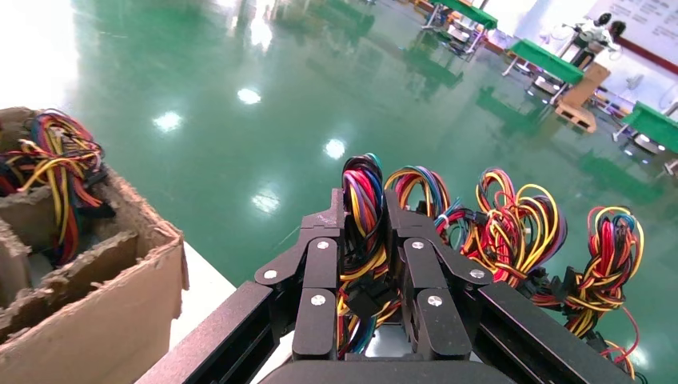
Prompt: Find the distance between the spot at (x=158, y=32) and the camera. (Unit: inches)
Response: roughly 94.9 inches

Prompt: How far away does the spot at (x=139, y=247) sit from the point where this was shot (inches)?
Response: roughly 13.6 inches

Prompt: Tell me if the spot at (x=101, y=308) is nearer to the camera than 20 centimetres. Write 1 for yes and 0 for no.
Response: 0

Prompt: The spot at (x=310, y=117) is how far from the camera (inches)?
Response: roughly 90.6 inches

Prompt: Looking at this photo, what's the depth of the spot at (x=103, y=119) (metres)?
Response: roughly 1.657 metres

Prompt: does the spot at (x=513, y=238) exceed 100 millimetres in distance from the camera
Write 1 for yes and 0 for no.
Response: 1

